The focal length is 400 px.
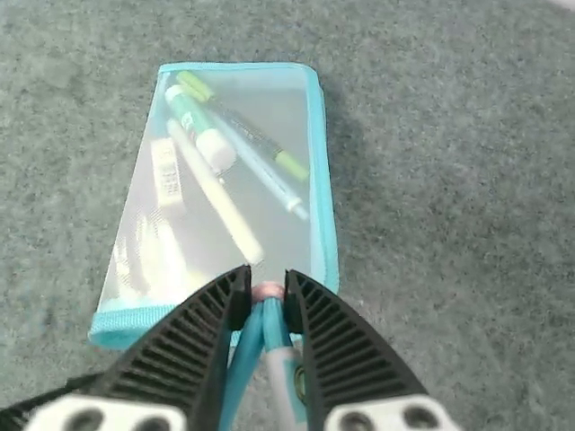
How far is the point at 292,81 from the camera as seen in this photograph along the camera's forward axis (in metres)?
0.324

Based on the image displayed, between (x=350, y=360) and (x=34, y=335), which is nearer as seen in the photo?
(x=350, y=360)

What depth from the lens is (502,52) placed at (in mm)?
364

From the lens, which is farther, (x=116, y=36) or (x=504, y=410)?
(x=116, y=36)

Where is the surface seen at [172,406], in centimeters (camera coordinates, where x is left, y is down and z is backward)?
(2.4, 3.7, -7.9)

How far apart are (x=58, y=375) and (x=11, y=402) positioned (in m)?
0.040

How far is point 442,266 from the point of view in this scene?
31.2cm

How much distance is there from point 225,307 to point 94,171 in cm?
28.0

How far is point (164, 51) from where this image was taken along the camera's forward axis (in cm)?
36.6

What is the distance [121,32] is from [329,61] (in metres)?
0.190

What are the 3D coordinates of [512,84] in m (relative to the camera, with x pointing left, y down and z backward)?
(-0.190, -0.115, -0.357)

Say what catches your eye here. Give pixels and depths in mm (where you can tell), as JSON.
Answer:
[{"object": "blue strap", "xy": [256, 337], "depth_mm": 121}, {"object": "pouch", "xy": [234, 180]}]

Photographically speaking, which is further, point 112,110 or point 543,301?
point 112,110

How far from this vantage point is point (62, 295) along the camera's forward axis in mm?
315

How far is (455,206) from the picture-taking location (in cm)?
32.4

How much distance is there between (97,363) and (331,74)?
30.1 centimetres

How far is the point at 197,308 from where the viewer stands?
0.109 metres

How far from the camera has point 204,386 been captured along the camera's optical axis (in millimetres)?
85
